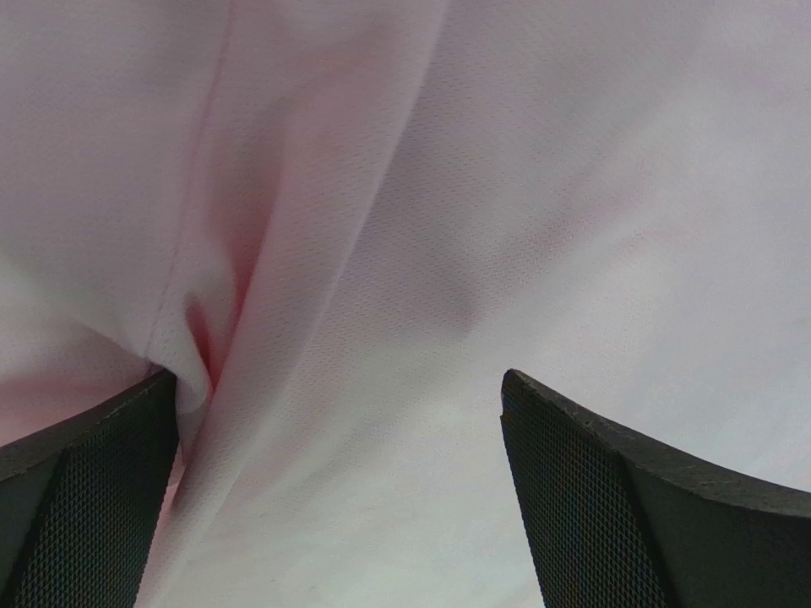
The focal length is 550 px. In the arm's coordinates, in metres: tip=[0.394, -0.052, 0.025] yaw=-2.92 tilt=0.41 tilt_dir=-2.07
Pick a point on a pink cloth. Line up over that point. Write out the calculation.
Pink cloth: pixel (350, 203)
Spot straight below the gripper: (336, 367)
Gap right in the image ≈ 0.003 m
Gap up in the image ≈ 0.050 m
Image right, in the arm's axes = (cos(yaw), sin(yaw)) = (cos(-2.92), sin(-2.92)) = (-0.976, -0.220)
Image up, in the arm's axes = (-sin(yaw), cos(yaw)) = (0.220, -0.976)
Move = gap right * image right + gap up * image up = 0.003 * (-0.976, -0.220) + 0.050 * (0.220, -0.976) = (0.008, -0.049) m
Target = tip + move = (0.394, -0.052) + (0.008, -0.049) = (0.402, -0.101) m
Distance to move = sqrt(0.008^2 + (-0.049)^2) = 0.050 m
Already lined up (within 0.02 m)? 0.050 >= 0.02, so no
